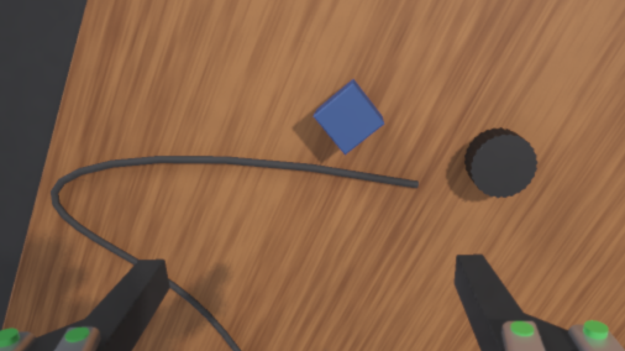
the cap lateral offset from jaws - 11 cm to the right
left or right from the fingertips to the cube near <348, 116> - right
the cube near <348, 116> forward offset from the fingertips along the approach axis - 18 cm
distance from camera to the cap - 32 cm
